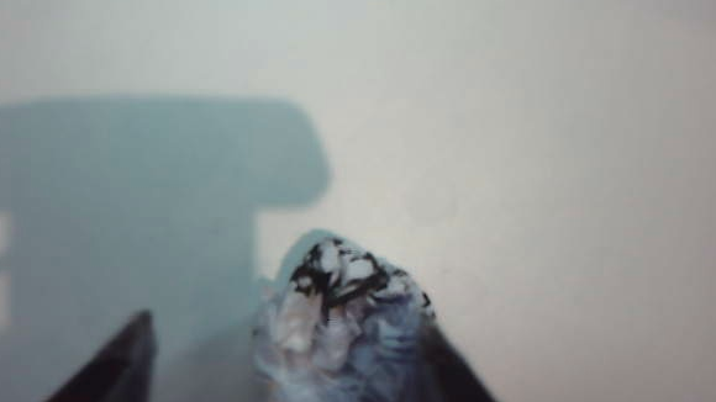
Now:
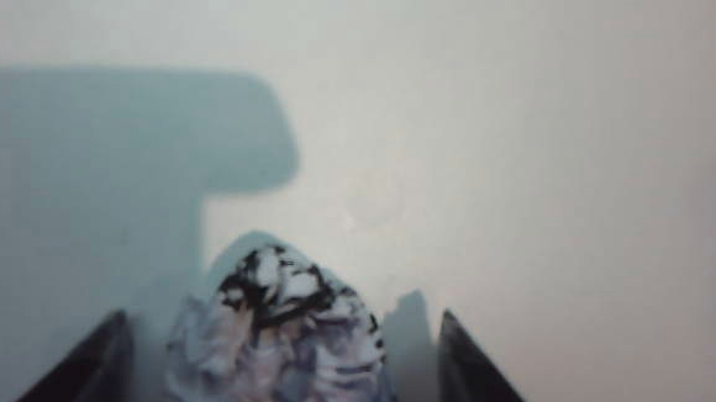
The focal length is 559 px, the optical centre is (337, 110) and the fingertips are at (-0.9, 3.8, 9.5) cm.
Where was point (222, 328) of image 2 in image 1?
[298, 311]
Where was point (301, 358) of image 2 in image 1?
[367, 332]
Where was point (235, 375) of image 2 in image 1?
[312, 351]
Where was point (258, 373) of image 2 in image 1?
[331, 347]
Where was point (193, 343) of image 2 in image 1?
[274, 326]
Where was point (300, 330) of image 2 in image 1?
[364, 309]
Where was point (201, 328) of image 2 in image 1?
[280, 313]
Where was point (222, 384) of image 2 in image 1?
[302, 360]
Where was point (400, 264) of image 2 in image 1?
[455, 256]
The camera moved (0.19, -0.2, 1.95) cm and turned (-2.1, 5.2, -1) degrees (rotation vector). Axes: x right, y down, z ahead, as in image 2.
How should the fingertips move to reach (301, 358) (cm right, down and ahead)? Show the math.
In image 1: (367, 332)
Lens distortion: small
Corrected for the turn = (367, 332) rotated by (2.1, -5.2, 1) degrees = (313, 309)
Disparity in y = 309 - 358 = -49 px
Pixels from centre = 309 - 110 = 199 px
Depth = (focal length × move down - pixels from centre × move ahead) / disparity = (559 × (-0.2) - 199 × 1.95) / (-49) = (-111.8 - 388.05) / (-49) = -499.85 / (-49) = 10.2 cm
Right of the camera = (x - centre x) × depth / focal length = (301 - 337) × 10.2 / 559 = -0.7 cm
Down from the camera = (y - centre y) × depth / focal length = (358 - 110) × 10.2 / 559 = 4.5 cm
Offset = (right, down, depth) - fingertips = (-0.7, 4.5, 10.2) - (-0.9, 3.8, 9.5) = (0.2, 0.7, 0.7) cm
Would closing now pinch that exact spot? yes
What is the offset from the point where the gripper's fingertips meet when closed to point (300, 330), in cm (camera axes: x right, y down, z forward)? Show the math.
In image 1: (364, 309)
Lens distortion: small
Corrected for the turn = (364, 309) rotated by (2.1, -5.2, 1) degrees = (310, 286)
Disparity in y = 286 - 330 = -44 px
Pixels from centre = 286 - 110 = 176 px
Depth = (focal length × move down - pixels from centre × move ahead) / disparity = (559 × (-0.2) - 176 × 1.95) / (-44) = (-111.8 - 343.2) / (-44) = -455 / (-44) = 10.3 cm
Right of the camera = (x - centre x) × depth / focal length = (300 - 337) × 10.3 / 559 = -0.7 cm
Down from the camera = (y - centre y) × depth / focal length = (330 - 110) × 10.3 / 559 = 4.1 cm
Offset = (right, down, depth) - fingertips = (-0.7, 4.1, 10.3) - (-0.9, 3.8, 9.5) = (0.2, 0.3, 0.8) cm
Would closing now pinch that exact spot? maybe
